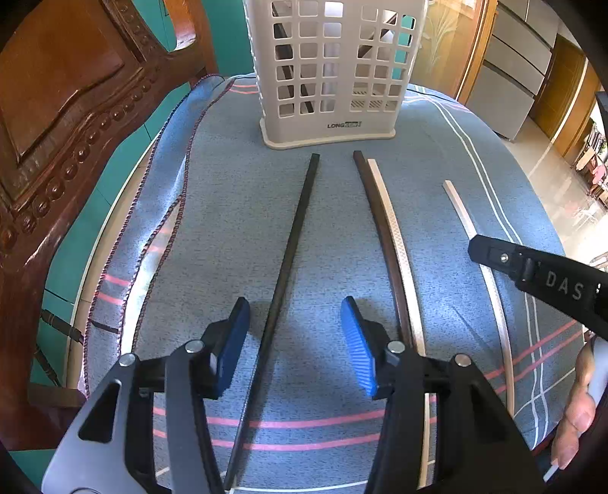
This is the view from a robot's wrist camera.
Work out how far the utensil holder at 334,68 is from the camera's viewpoint. Answer in centimetres. Roughly is fine. Format: JSON Answer: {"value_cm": 12}
Work out how far the black chopstick at 293,243 is from the camera's viewpoint. Answer in centimetres. Roughly is fine. Format: JSON Answer: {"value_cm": 14}
Work out how far the point at 319,291 is from the camera's viewpoint. Answer in centimetres. Roughly is fine. Format: JSON Answer: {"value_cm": 12}
